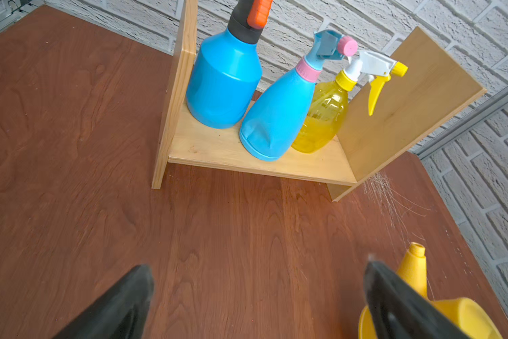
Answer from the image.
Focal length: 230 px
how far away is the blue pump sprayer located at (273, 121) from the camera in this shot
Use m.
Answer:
0.313m.
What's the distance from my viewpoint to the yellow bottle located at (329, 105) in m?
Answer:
0.355m.
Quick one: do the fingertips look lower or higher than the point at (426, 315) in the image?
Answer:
Higher.
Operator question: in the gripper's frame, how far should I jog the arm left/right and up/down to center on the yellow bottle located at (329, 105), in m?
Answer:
Right by 0.108m / down by 0.025m.
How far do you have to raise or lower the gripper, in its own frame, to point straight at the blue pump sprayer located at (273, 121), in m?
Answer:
Down by 0.029m.
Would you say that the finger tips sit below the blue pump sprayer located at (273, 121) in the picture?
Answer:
Yes.
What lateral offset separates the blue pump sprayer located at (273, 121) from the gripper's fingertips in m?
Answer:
Right by 0.018m.
